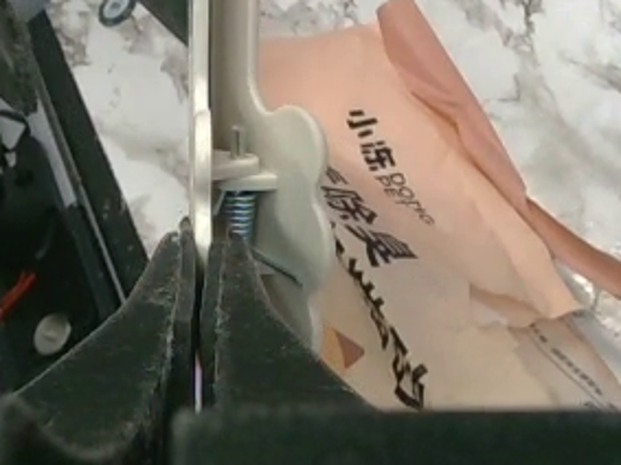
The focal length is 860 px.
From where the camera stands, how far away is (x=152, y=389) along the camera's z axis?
8.3cm

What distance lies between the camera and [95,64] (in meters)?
0.70

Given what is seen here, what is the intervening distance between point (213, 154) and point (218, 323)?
60 mm

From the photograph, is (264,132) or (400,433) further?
(264,132)

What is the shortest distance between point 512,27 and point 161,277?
45.9 cm

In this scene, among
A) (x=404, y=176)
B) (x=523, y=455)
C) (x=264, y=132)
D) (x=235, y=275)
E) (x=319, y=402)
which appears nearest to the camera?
(x=523, y=455)

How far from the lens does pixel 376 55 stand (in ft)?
1.33

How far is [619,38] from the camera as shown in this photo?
498mm

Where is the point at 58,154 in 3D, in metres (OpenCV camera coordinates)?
(-0.198, -0.061, 0.661)

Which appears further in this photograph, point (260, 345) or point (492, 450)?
point (260, 345)

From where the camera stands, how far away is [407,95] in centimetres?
39.7

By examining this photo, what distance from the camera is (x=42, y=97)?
709mm

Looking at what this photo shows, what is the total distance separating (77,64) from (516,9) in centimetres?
37.1

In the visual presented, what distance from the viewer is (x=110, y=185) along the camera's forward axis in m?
0.63

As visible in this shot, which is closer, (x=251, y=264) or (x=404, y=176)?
(x=251, y=264)

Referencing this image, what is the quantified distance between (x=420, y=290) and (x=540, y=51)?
26.9cm

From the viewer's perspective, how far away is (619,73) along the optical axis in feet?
1.60

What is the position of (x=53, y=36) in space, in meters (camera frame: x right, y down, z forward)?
(-0.231, -0.176, 0.746)

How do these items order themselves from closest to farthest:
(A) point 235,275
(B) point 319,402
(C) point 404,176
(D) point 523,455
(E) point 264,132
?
(D) point 523,455
(B) point 319,402
(A) point 235,275
(E) point 264,132
(C) point 404,176

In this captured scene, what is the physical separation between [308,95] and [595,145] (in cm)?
17.9

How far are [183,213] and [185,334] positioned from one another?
494mm

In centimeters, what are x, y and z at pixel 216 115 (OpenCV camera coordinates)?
(-1.8, -2.2, 15.9)

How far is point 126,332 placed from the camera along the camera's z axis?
99 millimetres
